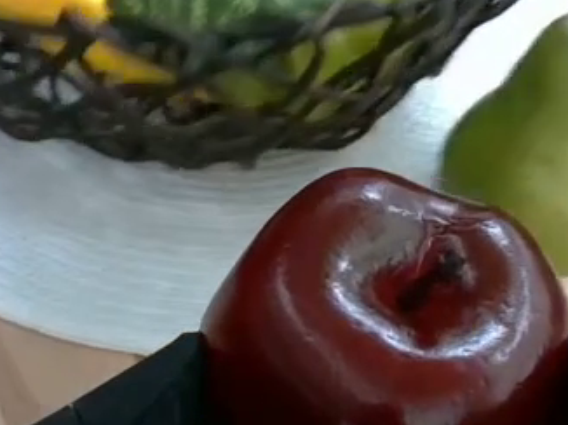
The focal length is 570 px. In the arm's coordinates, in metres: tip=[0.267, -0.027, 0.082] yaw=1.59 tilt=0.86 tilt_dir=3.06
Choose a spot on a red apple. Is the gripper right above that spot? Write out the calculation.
Red apple: pixel (387, 366)
Where the gripper would land: (397, 365)
Error right in the image ≈ -0.006 m
Error up in the image ≈ -0.009 m
Image right, in the arm's axes = (cos(yaw), sin(yaw)) = (cos(1.59), sin(1.59)) = (-0.019, 1.000)
Image up, in the arm's axes = (-sin(yaw), cos(yaw)) = (-1.000, -0.019)
Move = error right · image right + error up · image up = -0.006 · (-0.019, 1.000) + (-0.009) · (-1.000, -0.019) = (0.009, -0.006) m
Target = tip + move = (0.267, -0.027) + (0.009, -0.006) = (0.276, -0.033) m
Length of the move = √(0.009² + (-0.006)²) = 0.011 m
Lined up (within 0.02 m)? 0.011 < 0.02, so yes
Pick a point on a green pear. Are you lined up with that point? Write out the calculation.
Green pear: pixel (549, 138)
Where the gripper would land: (397, 365)
Error right in the image ≈ 0.063 m
Error up in the image ≈ 0.093 m
Image right, in the arm's axes = (cos(yaw), sin(yaw)) = (cos(1.59), sin(1.59)) = (-0.019, 1.000)
Image up, in the arm's axes = (-sin(yaw), cos(yaw)) = (-1.000, -0.019)
Move = error right · image right + error up · image up = 0.063 · (-0.019, 1.000) + 0.093 · (-1.000, -0.019) = (-0.094, 0.061) m
Target = tip + move = (0.267, -0.027) + (-0.094, 0.061) = (0.173, 0.034) m
Length of the move = √((-0.094)² + 0.061²) = 0.112 m
Lined up (within 0.02 m)? 0.112 ≥ 0.02, so no
